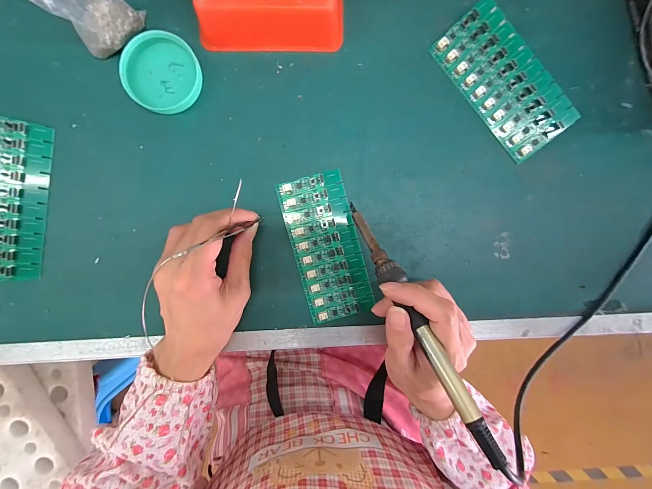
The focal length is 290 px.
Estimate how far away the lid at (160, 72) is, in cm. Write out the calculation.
Edge pixels: (159, 29), (159, 114)
True span ~ 7.7 cm
Span in pixels = 114 - 29 = 85 px
Distance from the camera = focal length * true span / span in pixels = 290 * 7.7 / 85 = 26.3 cm
